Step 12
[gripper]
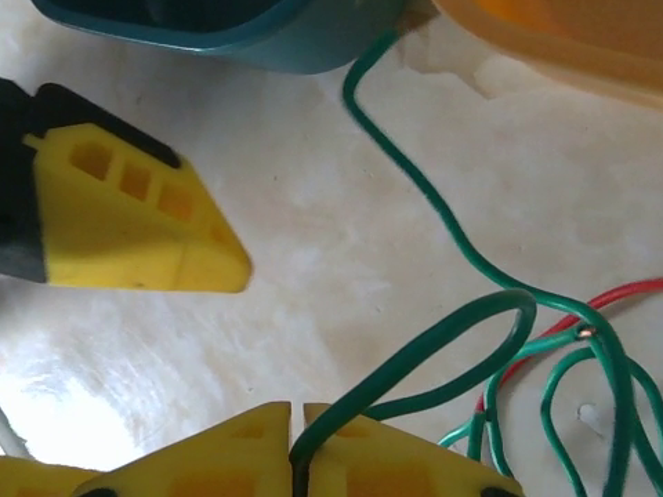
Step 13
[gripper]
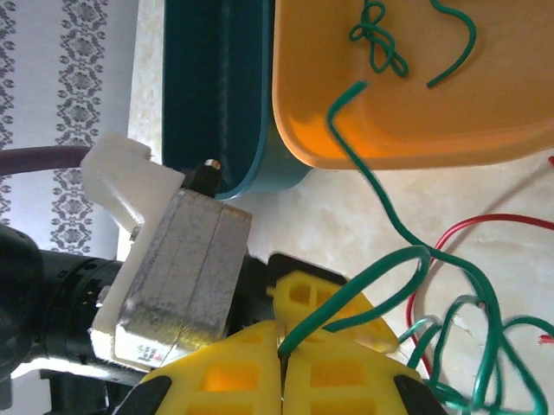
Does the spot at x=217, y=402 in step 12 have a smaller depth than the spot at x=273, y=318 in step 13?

no

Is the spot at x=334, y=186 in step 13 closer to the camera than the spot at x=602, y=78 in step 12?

no

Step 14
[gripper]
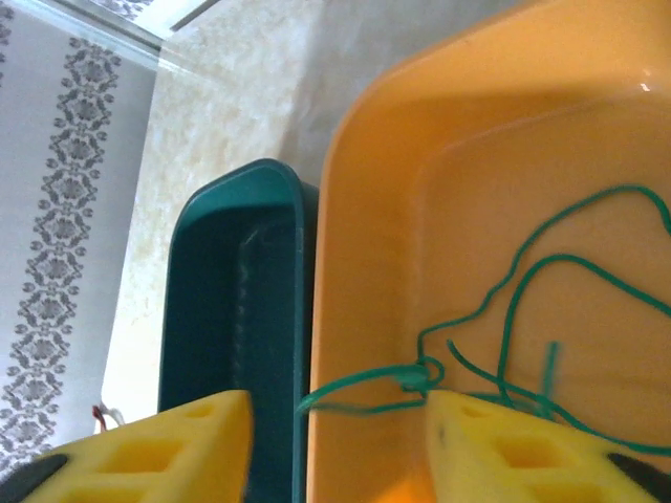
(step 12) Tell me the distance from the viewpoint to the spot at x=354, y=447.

approx. 7.5 cm

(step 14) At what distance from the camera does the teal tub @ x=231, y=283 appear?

approx. 35.1 cm

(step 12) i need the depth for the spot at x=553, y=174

approx. 17.4 cm

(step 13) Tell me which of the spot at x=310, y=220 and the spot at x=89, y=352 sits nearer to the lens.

the spot at x=89, y=352

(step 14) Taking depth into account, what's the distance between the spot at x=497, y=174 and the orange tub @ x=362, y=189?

approx. 6.9 cm

